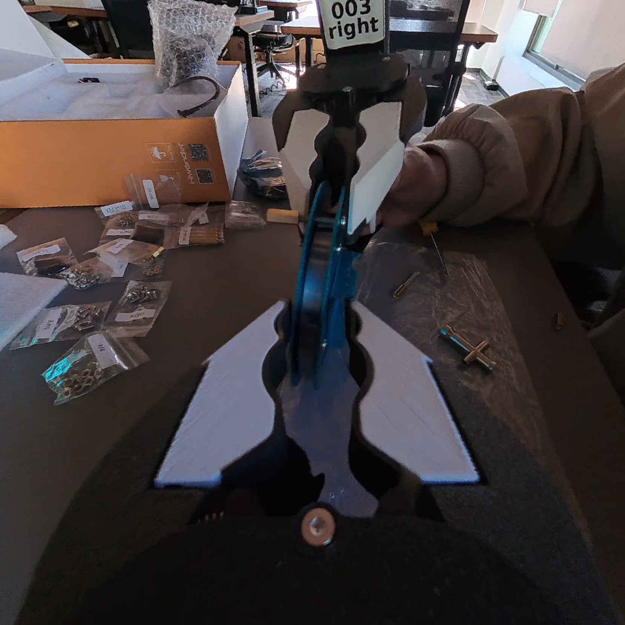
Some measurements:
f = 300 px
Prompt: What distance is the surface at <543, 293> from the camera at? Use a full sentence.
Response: The distance between the lens and the surface at <543, 293> is 275 millimeters.

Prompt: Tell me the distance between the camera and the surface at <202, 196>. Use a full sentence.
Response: The surface at <202, 196> has a depth from the camera of 373 millimeters.

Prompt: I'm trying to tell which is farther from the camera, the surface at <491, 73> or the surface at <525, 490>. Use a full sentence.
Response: Measured from the camera, the farther of the surface at <491, 73> and the surface at <525, 490> is the surface at <491, 73>.

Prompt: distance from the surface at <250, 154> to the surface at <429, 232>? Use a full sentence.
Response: Taking depth into account, the surface at <250, 154> and the surface at <429, 232> are 315 millimeters apart.

